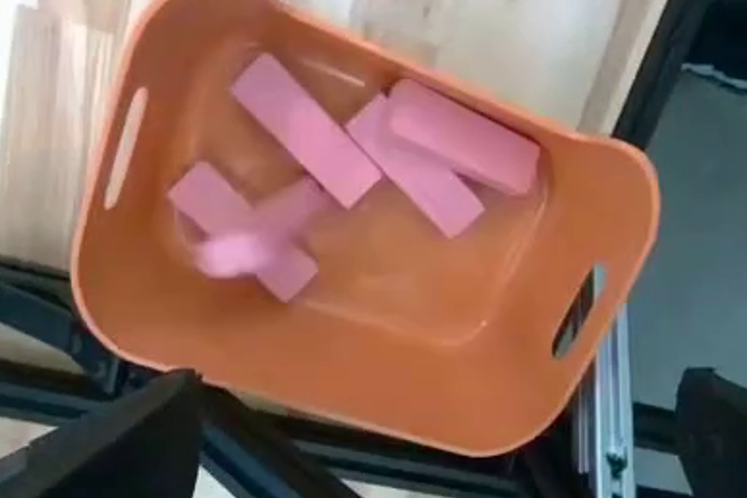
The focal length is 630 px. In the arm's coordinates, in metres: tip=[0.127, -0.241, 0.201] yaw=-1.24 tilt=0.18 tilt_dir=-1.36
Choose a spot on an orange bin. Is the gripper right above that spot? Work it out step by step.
Orange bin: pixel (593, 203)
Spot straight below the gripper: (334, 182)
Error right in the image ≈ 0.112 m
Error up in the image ≈ -0.010 m
Image right, in the arm's axes = (cos(yaw), sin(yaw)) = (cos(-1.24), sin(-1.24)) = (0.325, -0.946)
Image up, in the arm's axes = (-sin(yaw), cos(yaw)) = (0.946, 0.325)
Move = error right * image right + error up * image up = 0.112 * (0.325, -0.946) + (-0.010) * (0.946, 0.325) = (0.027, -0.109) m
New position = tip + move = (0.127, -0.241) + (0.027, -0.109) = (0.154, -0.350) m
Distance to move = sqrt(0.027^2 + (-0.109)^2) = 0.112 m
Lined up (within 0.02 m)? 0.112 >= 0.02, so no
